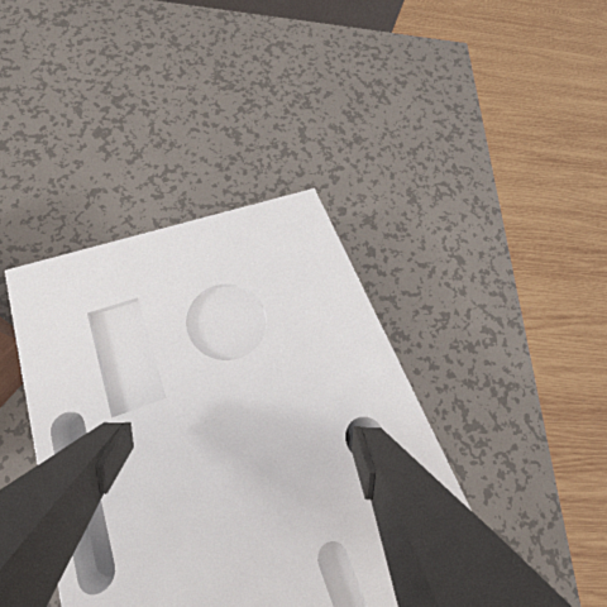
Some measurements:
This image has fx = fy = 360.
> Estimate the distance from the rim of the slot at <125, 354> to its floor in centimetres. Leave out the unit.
0.4
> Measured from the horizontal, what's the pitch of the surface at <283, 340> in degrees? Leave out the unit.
0
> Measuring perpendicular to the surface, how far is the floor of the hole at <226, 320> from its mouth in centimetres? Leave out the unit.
0.3
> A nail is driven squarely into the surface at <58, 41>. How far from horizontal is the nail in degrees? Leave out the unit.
90
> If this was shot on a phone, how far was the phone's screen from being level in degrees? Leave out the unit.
22
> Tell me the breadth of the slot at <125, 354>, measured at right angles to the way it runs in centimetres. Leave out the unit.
1.9
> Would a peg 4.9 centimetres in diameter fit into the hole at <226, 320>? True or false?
false
